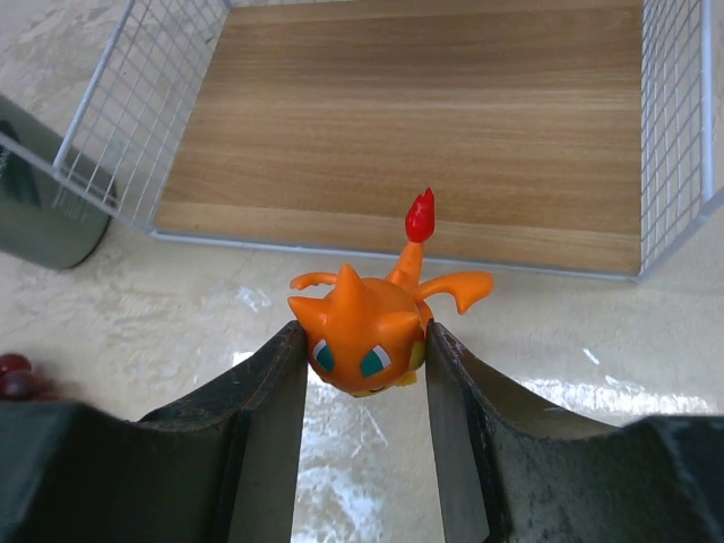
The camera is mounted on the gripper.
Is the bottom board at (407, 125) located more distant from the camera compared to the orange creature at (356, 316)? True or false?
True.
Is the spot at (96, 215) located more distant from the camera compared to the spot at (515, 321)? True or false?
True.
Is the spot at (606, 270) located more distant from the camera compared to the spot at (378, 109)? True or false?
False.
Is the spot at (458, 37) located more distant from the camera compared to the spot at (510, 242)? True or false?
True.
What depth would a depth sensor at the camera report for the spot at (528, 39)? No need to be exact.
Roughly 0.27 metres.
